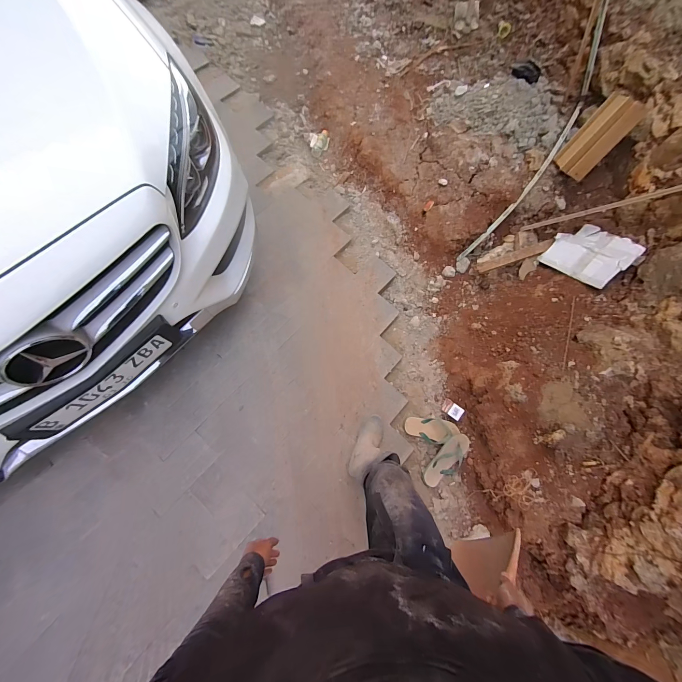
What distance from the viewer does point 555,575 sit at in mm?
1116

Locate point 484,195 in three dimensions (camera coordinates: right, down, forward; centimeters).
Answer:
(82.3, -83.5, 172.3)

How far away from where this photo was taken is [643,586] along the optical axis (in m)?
0.900

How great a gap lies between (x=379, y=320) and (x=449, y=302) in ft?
1.376

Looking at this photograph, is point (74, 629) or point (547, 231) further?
point (547, 231)

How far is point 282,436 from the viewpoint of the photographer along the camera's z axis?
132.1cm

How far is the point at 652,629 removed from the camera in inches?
36.06

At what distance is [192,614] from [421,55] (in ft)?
11.025

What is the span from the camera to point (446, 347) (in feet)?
5.016

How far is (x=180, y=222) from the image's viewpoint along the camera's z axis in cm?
97.2

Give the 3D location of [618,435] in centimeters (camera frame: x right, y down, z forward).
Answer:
(108.0, 36.7, 116.8)

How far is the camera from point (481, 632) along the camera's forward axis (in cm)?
21.0

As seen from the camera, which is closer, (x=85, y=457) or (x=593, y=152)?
(x=85, y=457)

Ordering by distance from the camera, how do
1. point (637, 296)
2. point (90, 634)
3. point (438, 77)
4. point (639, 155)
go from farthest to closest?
1. point (438, 77)
2. point (639, 155)
3. point (637, 296)
4. point (90, 634)

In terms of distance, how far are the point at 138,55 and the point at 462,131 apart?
175.2cm

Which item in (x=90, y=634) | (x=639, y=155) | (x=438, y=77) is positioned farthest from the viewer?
(x=438, y=77)

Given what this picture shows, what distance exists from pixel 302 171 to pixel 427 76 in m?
1.176

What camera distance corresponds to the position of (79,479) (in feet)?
3.965

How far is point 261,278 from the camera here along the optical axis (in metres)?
1.515

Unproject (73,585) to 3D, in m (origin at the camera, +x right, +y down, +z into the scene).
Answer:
(-0.989, 0.903, 1.112)

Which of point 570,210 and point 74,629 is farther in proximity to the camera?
point 570,210

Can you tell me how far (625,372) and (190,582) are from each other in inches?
72.66

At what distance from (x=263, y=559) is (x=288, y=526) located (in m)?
0.696
